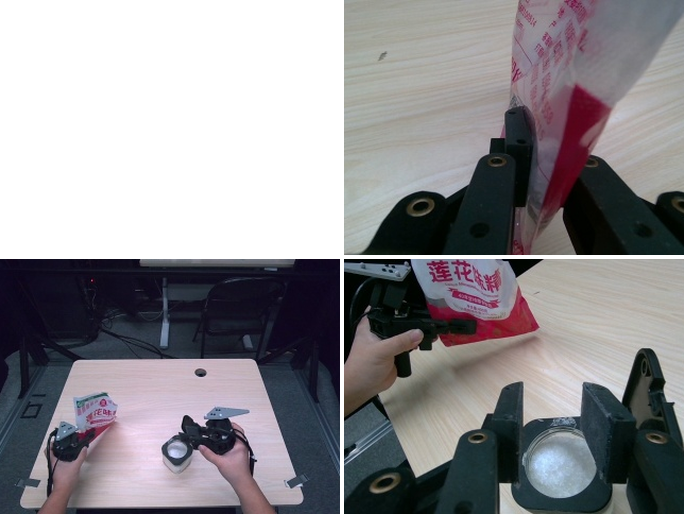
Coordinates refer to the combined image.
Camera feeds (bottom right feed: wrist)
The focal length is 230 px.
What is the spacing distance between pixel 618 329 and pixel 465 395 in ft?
0.871

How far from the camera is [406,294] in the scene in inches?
12.83

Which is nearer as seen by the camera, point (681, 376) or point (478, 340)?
point (681, 376)

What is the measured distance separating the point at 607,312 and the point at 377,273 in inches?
13.33

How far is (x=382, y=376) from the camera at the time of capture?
1.090ft

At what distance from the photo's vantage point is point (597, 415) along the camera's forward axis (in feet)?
0.269

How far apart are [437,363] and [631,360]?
1.140ft

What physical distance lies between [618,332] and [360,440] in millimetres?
1447

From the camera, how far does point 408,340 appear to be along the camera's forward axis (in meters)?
0.317

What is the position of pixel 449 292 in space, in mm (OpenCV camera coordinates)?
(-84, -124, 311)

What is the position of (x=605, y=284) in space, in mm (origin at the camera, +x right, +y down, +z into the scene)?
(182, -203, 442)

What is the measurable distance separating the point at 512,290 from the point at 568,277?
9.83 inches

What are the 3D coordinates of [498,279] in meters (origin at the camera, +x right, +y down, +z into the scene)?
(-0.019, -0.133, 0.289)

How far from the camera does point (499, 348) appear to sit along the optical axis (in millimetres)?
423

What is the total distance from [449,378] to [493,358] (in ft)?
0.278

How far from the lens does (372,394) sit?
344 mm

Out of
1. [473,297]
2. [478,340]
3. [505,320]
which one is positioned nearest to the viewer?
[473,297]

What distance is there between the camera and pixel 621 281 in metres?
0.432

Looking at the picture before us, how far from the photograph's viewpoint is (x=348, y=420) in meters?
1.478

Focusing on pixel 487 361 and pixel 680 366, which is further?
pixel 487 361

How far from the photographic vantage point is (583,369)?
32.8cm

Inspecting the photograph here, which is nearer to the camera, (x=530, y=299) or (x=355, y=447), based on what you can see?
(x=530, y=299)

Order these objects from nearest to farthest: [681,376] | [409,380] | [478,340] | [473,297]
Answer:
[681,376] < [473,297] < [478,340] < [409,380]
